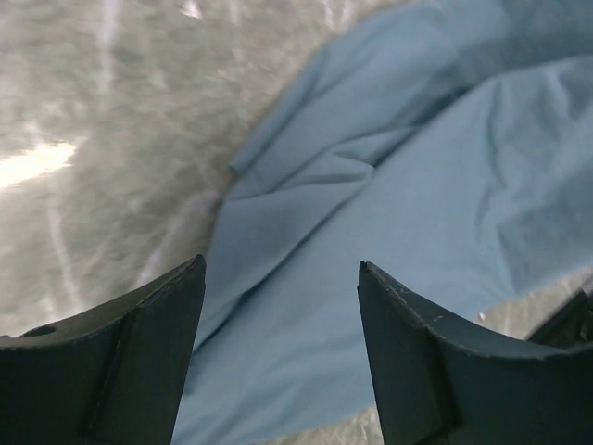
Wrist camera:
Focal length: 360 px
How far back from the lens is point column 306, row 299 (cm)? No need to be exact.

about 26 cm

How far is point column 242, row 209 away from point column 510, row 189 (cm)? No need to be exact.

about 21 cm

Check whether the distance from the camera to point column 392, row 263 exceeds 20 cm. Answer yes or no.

yes

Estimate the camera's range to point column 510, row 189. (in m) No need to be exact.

about 0.28 m

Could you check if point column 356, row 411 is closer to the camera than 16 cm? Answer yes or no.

no

